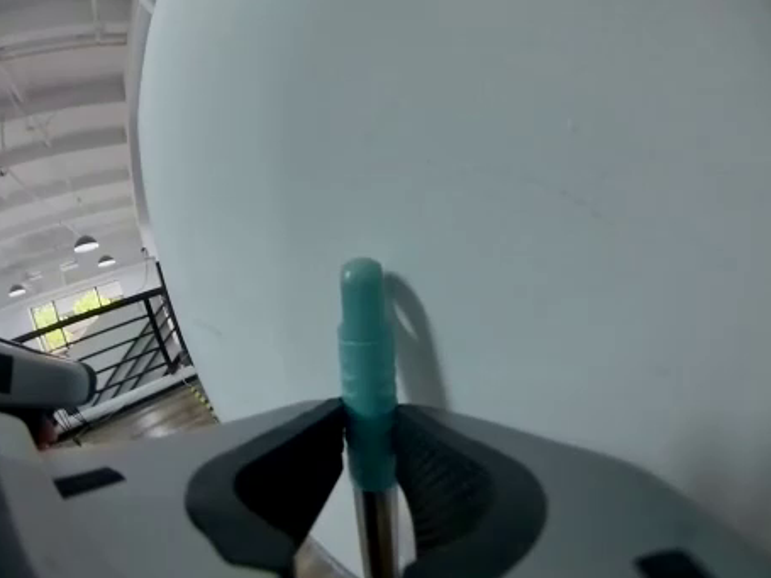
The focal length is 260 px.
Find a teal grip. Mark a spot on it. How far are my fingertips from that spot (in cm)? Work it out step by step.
Where the fingertips would meet: pixel (356, 392), depth ~ 10.7 cm
Teal grip: pixel (365, 336), depth ~ 9.7 cm
Forward = object depth - fingertip depth = 9.7 - 10.7 = -1.0 cm
Right of the fingertips ~ 0.4 cm
Down from the fingertips ~ -2.8 cm
Distance = sqrt(forward**2 + right**2 + down**2) = sqrt((-1.0)**2 + 0.4**2 + (-2.8)**2) = 3.0 cm
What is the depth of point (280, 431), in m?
0.072
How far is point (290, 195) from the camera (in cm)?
14.3
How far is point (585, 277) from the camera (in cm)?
5.8
